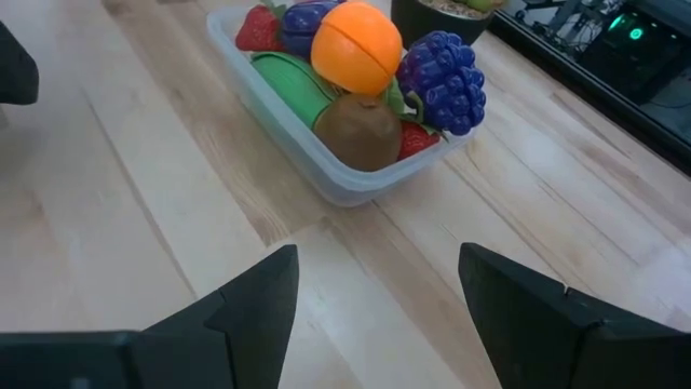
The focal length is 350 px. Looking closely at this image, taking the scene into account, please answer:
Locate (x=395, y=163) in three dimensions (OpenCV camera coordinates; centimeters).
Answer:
(2.6, -1.8, 18.9)

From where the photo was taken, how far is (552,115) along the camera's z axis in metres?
0.367

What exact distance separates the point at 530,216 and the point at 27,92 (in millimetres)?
327

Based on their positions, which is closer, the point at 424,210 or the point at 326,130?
the point at 326,130

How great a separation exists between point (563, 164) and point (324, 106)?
0.781 ft

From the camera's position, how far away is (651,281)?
0.845 ft

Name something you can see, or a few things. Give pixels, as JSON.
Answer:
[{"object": "clear tupperware", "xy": [323, 177]}]

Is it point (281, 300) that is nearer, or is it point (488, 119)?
point (281, 300)

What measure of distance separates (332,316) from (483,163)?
0.606 ft

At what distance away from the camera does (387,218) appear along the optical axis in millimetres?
234

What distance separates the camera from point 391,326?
0.626 feet

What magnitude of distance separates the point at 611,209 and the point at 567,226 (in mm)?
62

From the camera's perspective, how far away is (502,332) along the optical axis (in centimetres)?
8.2

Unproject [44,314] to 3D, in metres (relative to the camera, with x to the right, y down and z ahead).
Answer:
(-0.135, 0.053, 0.156)

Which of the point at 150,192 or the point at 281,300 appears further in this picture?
the point at 150,192

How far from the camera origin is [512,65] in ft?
1.358

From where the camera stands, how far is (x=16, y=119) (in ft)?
0.694

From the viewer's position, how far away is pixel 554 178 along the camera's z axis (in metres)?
0.302
